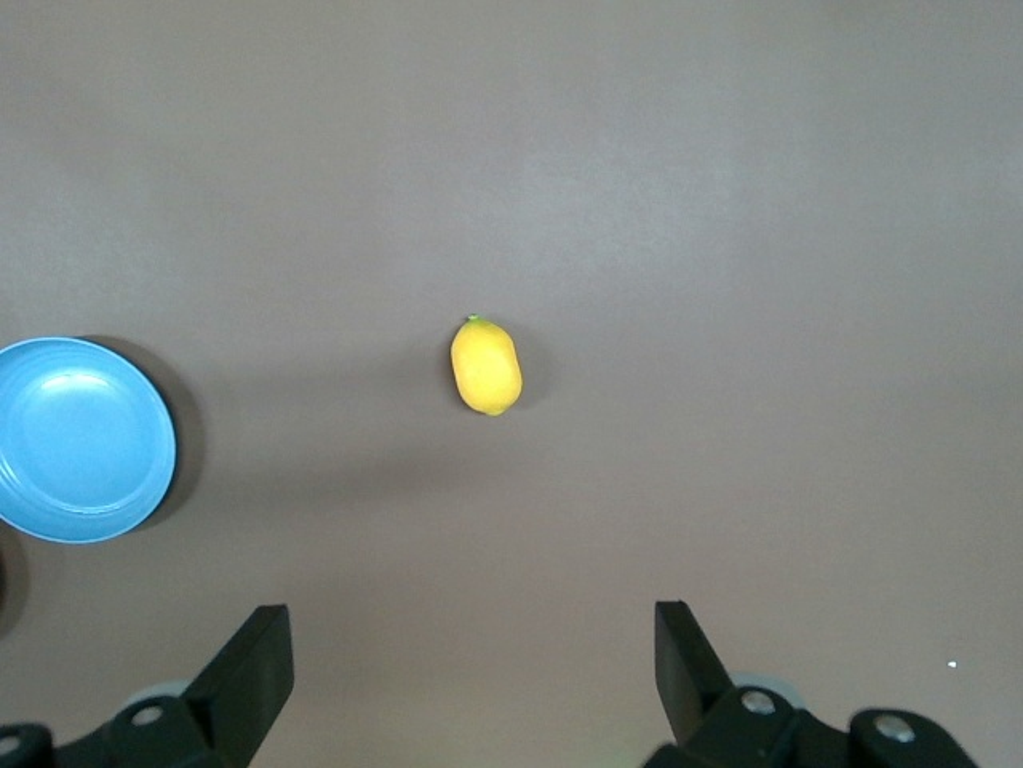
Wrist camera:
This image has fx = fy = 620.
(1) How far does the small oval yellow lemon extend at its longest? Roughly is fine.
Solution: close to 9 cm
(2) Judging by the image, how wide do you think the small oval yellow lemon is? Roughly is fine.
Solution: Approximately 6 cm.
